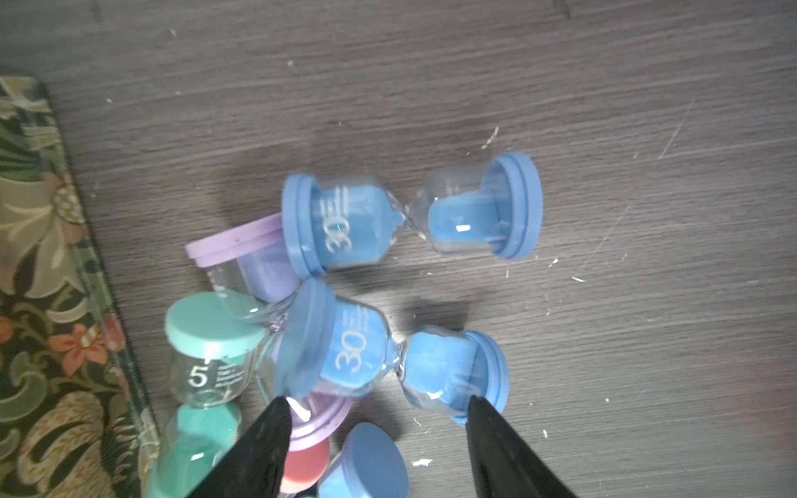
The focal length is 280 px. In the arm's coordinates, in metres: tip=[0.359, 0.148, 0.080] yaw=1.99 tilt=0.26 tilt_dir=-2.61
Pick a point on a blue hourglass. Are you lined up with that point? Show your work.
Blue hourglass: at (358, 349)
Going straight down, the gripper lands at: (392, 355)
Error right in the image: about -0.015 m
Error up in the image: about 0.007 m
Image right, in the arm's axes = (cos(yaw), sin(yaw)) = (cos(1.99), sin(1.99)) = (-0.407, 0.913)
Image up, in the arm's axes = (-sin(yaw), cos(yaw)) = (-0.913, -0.407)
Move = error right * image right + error up * image up = -0.015 * (-0.407, 0.913) + 0.007 * (-0.913, -0.407) = (0.000, -0.017) m
New position = tip + move = (0.359, 0.148) + (0.000, -0.017) = (0.359, 0.131) m
Distance to move = sqrt(0.000^2 + (-0.017)^2) = 0.017 m
Lined up (within 0.02 m)? 0.017 < 0.02, so yes
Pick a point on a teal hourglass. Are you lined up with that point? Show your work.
Teal hourglass: at (207, 371)
Going straight down, the gripper lands at: (392, 355)
Error right in the image: about -0.089 m
Error up in the image: about -0.013 m
Image right, in the arm's axes = (cos(yaw), sin(yaw)) = (cos(1.99), sin(1.99)) = (-0.407, 0.913)
Image up, in the arm's axes = (-sin(yaw), cos(yaw)) = (-0.913, -0.407)
Move = error right * image right + error up * image up = -0.089 * (-0.407, 0.913) + (-0.013) * (-0.913, -0.407) = (0.048, -0.076) m
New position = tip + move = (0.359, 0.148) + (0.048, -0.076) = (0.407, 0.072) m
Distance to move = sqrt(0.048^2 + (-0.076)^2) = 0.090 m
Lined up (within 0.02 m)? 0.090 >= 0.02, so no
